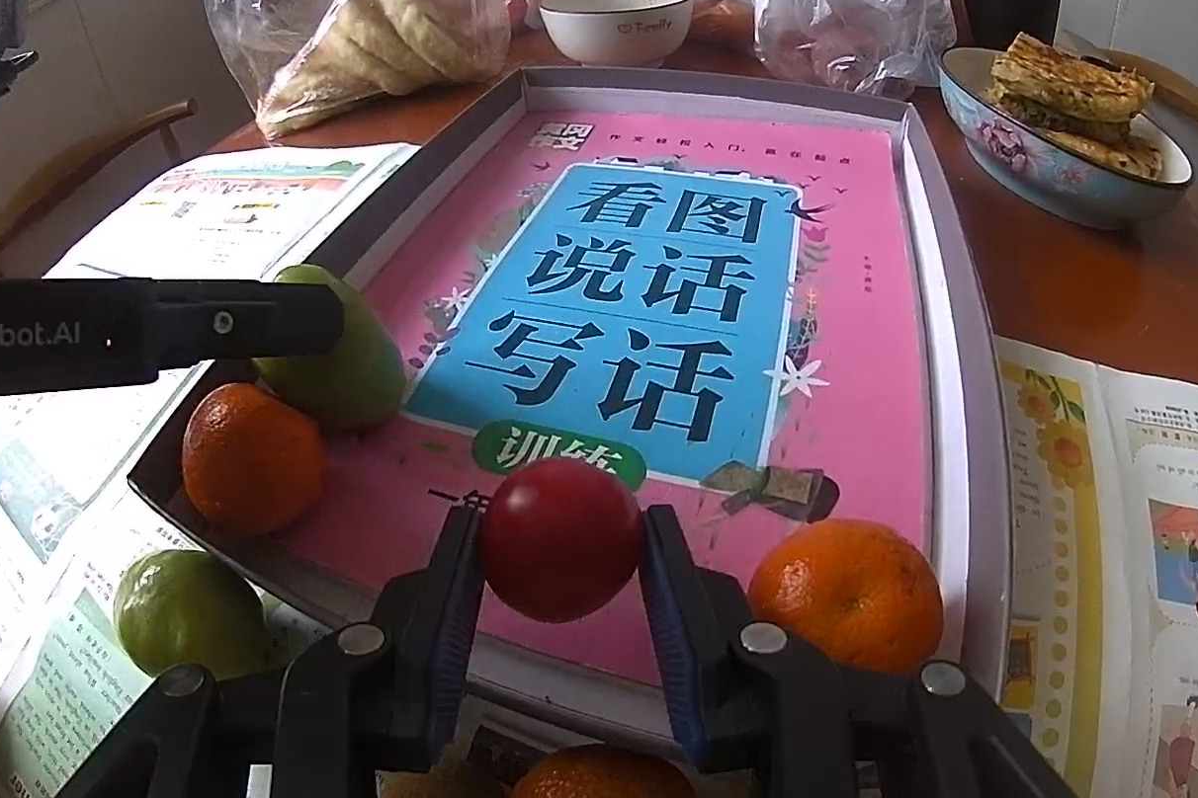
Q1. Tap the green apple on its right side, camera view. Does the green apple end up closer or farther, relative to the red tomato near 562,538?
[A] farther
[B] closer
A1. A

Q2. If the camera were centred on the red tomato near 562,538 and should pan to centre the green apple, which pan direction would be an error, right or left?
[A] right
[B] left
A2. A

